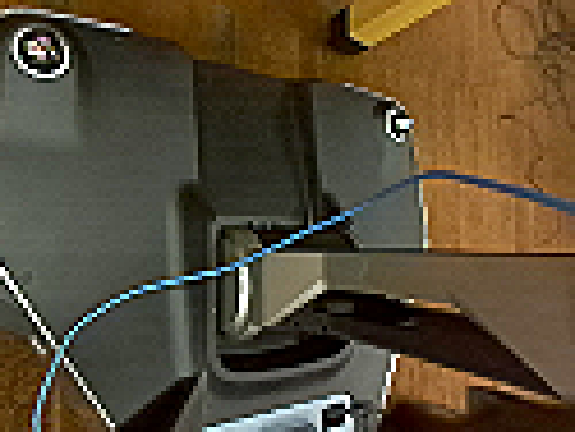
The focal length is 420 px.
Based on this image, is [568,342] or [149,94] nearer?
[568,342]

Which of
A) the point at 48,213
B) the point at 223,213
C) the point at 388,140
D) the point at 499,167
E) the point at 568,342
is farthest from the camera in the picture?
the point at 499,167

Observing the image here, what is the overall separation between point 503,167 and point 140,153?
4.317 feet

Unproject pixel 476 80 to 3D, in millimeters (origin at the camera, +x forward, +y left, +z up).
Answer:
(1372, -603, 436)

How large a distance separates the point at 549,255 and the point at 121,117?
42.6 centimetres

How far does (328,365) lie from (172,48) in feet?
1.48

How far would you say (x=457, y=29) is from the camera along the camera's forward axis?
1.33 metres

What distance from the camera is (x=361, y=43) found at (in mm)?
1008

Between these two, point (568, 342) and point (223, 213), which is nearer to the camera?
point (568, 342)

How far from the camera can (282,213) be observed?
23.52 inches

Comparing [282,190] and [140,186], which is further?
[282,190]

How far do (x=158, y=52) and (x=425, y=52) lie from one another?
37.96 inches

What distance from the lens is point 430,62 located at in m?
1.25

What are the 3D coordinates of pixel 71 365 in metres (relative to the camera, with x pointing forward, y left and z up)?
(0.412, 0.219, -0.152)

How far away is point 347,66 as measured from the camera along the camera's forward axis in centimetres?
106.8

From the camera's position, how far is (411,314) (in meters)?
0.34

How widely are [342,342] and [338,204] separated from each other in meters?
0.20

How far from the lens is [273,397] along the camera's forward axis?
51.4 centimetres

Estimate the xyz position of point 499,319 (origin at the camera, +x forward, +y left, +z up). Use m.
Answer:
(0.241, -0.119, -0.058)

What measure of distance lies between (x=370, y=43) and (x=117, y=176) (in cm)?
76.7

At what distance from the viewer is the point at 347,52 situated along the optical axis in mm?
1064

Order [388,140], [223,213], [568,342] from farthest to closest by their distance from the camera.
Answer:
[388,140] > [223,213] > [568,342]

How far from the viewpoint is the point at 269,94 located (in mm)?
643
